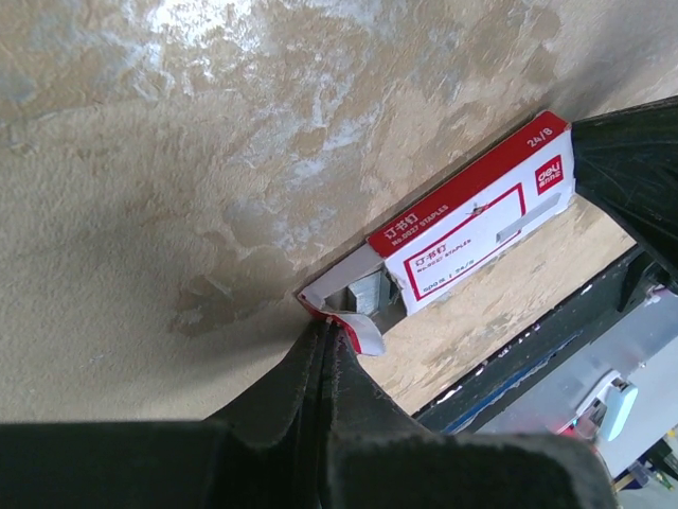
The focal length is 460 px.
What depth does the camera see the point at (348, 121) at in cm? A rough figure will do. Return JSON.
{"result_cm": 10}
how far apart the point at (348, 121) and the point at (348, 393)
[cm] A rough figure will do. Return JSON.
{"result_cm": 6}
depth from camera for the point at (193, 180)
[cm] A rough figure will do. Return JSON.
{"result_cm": 9}
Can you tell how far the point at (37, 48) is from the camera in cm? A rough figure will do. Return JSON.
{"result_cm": 6}
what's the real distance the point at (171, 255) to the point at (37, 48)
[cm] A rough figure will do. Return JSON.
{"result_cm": 5}
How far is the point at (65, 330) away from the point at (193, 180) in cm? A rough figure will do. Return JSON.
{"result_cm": 4}
